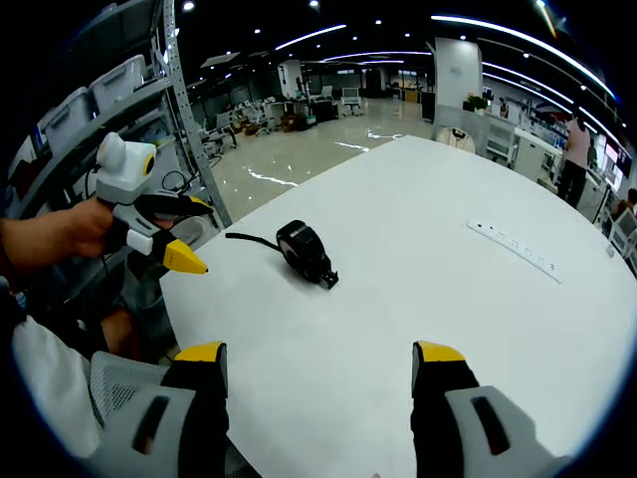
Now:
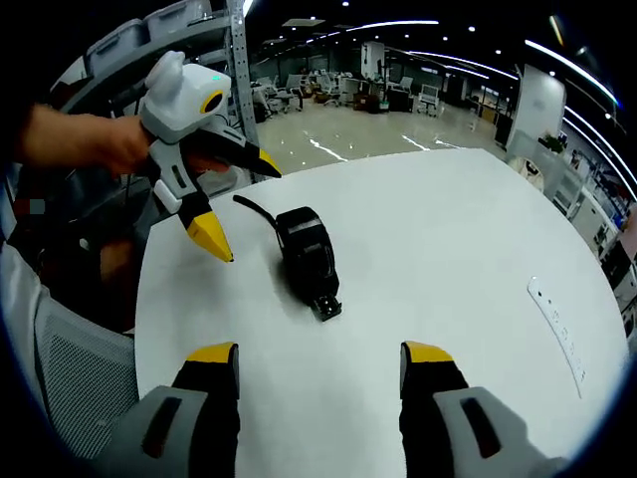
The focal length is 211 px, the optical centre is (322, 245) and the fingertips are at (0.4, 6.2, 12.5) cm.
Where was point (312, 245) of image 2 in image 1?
[308, 239]
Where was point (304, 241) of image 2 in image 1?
[303, 238]
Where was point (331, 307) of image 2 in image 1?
[331, 278]
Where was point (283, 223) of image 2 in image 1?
[284, 233]
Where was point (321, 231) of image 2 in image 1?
[310, 230]
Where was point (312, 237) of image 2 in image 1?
[306, 235]
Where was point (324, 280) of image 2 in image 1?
[321, 261]
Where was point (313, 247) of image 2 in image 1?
[309, 240]
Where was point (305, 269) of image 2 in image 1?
[309, 256]
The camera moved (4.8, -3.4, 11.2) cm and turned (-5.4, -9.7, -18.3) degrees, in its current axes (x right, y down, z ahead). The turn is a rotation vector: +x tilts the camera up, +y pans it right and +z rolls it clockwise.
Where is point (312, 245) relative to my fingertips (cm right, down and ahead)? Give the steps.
In image 1: (308, 239)
Lens distortion: small
Without the rotation = (308, 239) rotated by (5.4, 9.7, 18.3) degrees = (349, 221)
Shift in x = 349 - 312 = 37 px
Pixels from centre = 349 - 322 = 27 px
Depth = (focal length · move right - pixels from centre · move ahead) / shift = (211 · 4.8 - 27 · 11.2) / 37 = (1012.8 - 302.4) / 37 = 710.4 / 37 = 19.2 cm
Right of the camera = (x - centre x) · depth / focal length = (312 - 322) · 19.2 / 211 = -0.9 cm
Down from the camera = (y - centre y) · depth / focal length = (245 - 245) · 19.2 / 211 = 0.0 cm
Offset = (right, down, depth) - fingertips = (-0.9, 0.0, 19.2) - (0.4, 6.2, 12.5) = (-1.3, -6.2, 6.7) cm
Between the fingers? no
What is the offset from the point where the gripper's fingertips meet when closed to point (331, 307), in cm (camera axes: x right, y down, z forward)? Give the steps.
In image 1: (331, 278)
Lens distortion: small
Without the rotation = (331, 278) rotated by (5.4, 9.7, 18.3) degrees = (359, 265)
Shift in y = 265 - 307 = -42 px
Pixels from centre = 265 - 245 = 20 px
Depth = (focal length · move down - pixels from centre · move ahead) / shift = (211 · (-3.4) - 20 · 11.2) / (-42) = (-717.4 - 224) / (-42) = -941.4 / (-42) = 22.4 cm
Right of the camera ≈ 0.9 cm
Down from the camera ≈ 6.9 cm
Offset = (right, down, depth) - fingertips = (0.9, 6.9, 22.4) - (0.4, 6.2, 12.5) = (0.5, 0.7, 9.9) cm
Between the fingers? no
